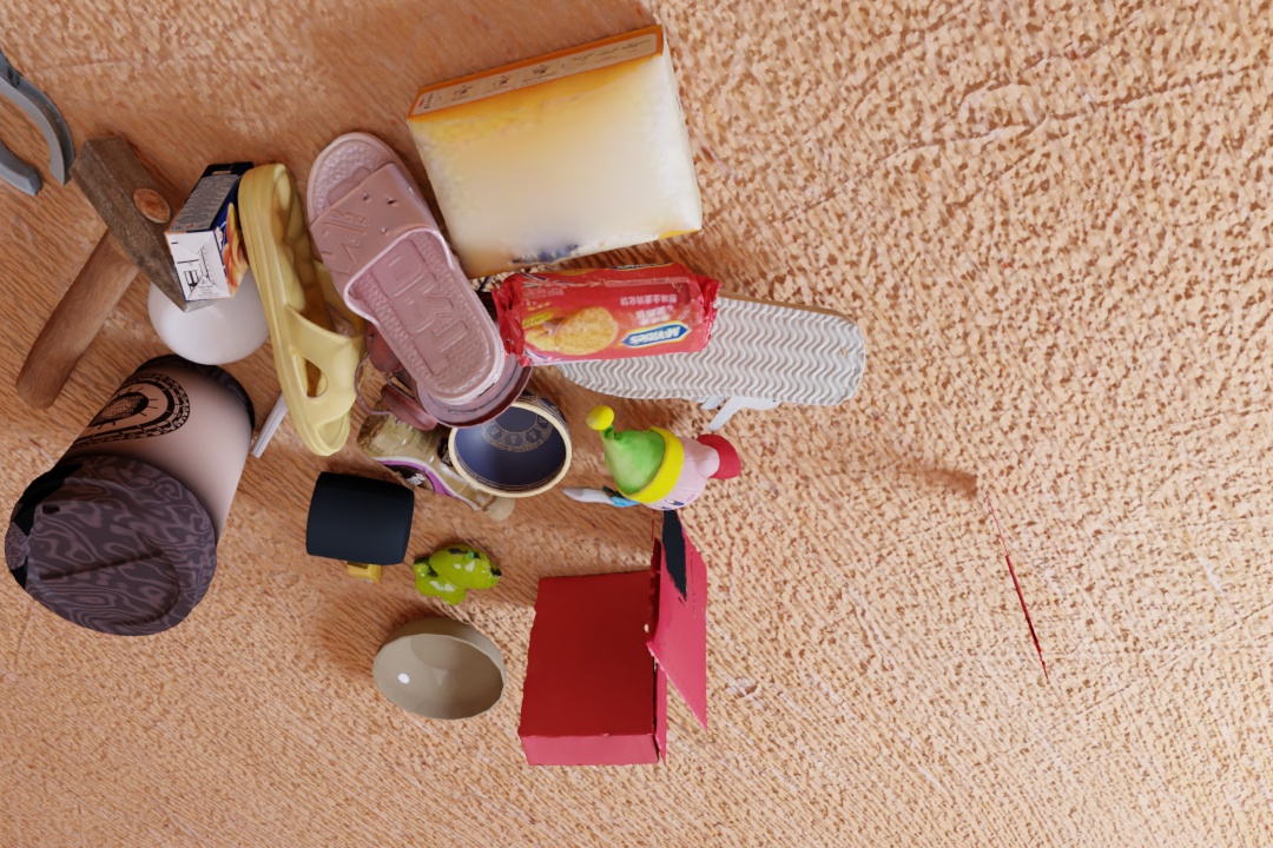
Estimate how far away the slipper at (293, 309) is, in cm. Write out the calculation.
Edge pixels: (271, 164), (341, 448)
Real span parallel to the image plane ≈ 25.1 cm
Apparent span = √((341 - 271)² + (448 - 164)²) = 292 px
Focal length ≈ 1080 px
Distance = focal length × real span / apparent span = 1080 × 25.1 / 292 = 92.8 cm
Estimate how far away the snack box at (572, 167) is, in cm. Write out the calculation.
Edge pixels: (432, 189), (686, 124)
Real span parallel to the image plane ≈ 20.0 cm
Apparent span = √((686 - 432)² + (189 - 124)²) = 262 px
Distance = focal length × real span / apparent span = 1080 × 20.0 / 262 = 82.4 cm
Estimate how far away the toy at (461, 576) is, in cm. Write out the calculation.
Edge pixels: (417, 591), (488, 556)
Real span parallel to the image plane ≈ 8.4 cm
Apparent span = √((488 - 417)² + (591 - 556)²) = 79 px
Distance = focal length × real span / apparent span = 1080 × 8.4 / 79 = 114.8 cm
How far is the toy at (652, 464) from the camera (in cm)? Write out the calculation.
Edge pixels: (586, 423), (741, 464)
Real span parallel to the image plane ≈ 14.5 cm
Apparent span = √((741 - 586)² + (464 - 423)²) = 160 px
Distance = focal length × real span / apparent span = 1080 × 14.5 / 160 = 97.9 cm
